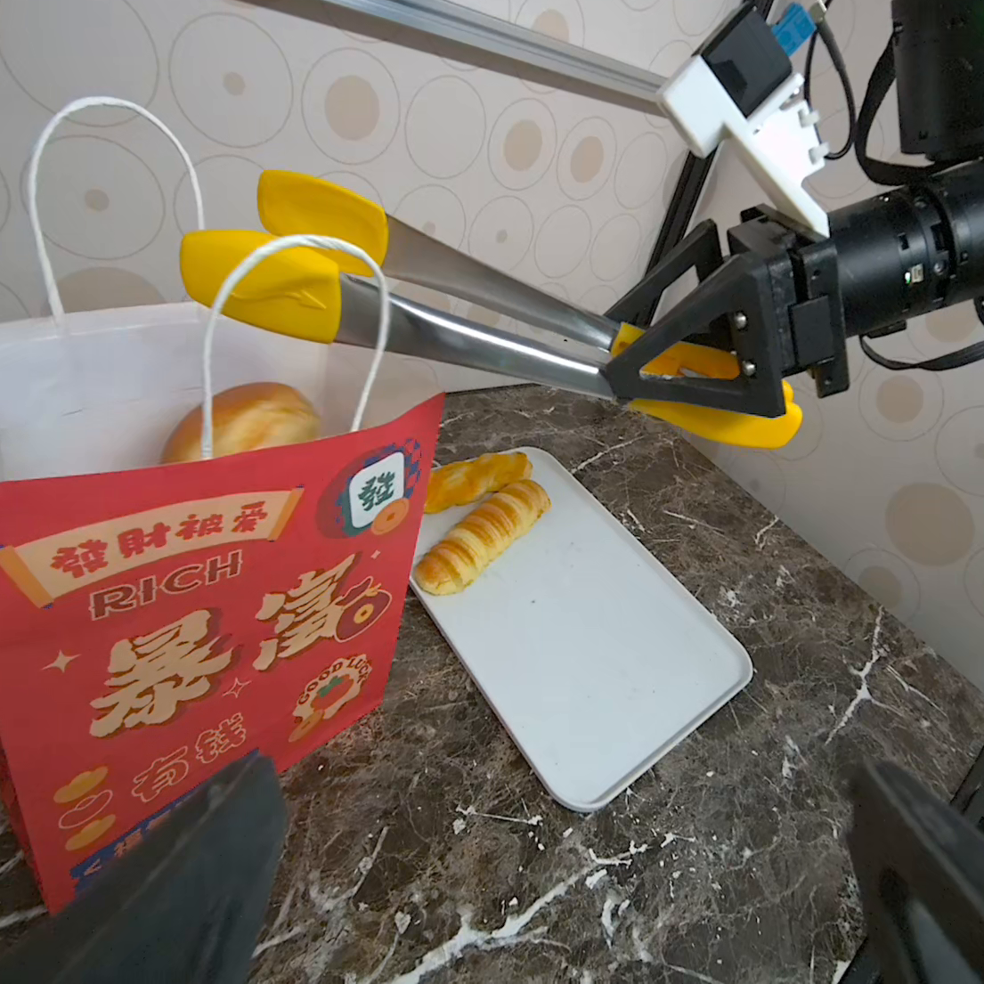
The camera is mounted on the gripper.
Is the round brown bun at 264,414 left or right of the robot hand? Left.
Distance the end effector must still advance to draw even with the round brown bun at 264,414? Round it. The round brown bun at 264,414 is 0.24 meters ahead.
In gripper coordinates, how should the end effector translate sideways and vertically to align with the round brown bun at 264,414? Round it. Shift 0.17 meters left and 0.05 meters down.
